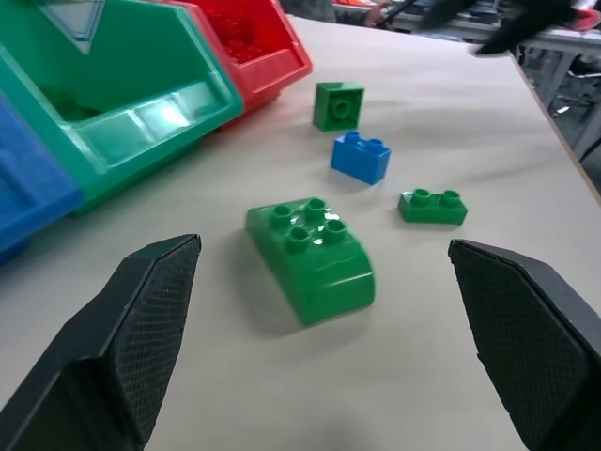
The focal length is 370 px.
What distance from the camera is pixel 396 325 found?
0.140 m

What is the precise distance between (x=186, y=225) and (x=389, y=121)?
0.208m

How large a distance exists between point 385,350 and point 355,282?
0.026 m

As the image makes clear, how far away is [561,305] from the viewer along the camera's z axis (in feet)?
0.209

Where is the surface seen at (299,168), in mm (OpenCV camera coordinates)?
(0, -37, 234)

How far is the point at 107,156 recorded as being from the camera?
0.153 metres

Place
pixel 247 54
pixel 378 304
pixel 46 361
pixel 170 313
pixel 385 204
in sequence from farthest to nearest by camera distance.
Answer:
1. pixel 247 54
2. pixel 385 204
3. pixel 378 304
4. pixel 170 313
5. pixel 46 361

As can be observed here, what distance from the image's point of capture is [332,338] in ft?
0.435

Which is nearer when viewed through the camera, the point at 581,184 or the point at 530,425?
the point at 530,425

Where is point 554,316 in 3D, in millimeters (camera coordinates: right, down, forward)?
(44, 16, 63)

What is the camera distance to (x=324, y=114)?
0.910ft

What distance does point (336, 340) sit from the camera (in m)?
0.132

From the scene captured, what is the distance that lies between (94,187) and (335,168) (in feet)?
0.461

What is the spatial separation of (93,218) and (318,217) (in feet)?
0.358

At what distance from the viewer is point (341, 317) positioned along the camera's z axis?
14.1 cm

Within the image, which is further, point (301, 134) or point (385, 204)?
point (301, 134)

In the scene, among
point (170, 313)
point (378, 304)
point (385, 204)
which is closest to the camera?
point (170, 313)

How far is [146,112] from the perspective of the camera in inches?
7.02

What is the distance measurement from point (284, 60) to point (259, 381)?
0.254 m

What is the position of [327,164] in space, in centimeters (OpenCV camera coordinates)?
(1.9, -4.1, 24.2)

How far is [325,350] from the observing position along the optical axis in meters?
0.128

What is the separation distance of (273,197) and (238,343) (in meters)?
0.096

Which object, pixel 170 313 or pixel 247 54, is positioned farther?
pixel 247 54
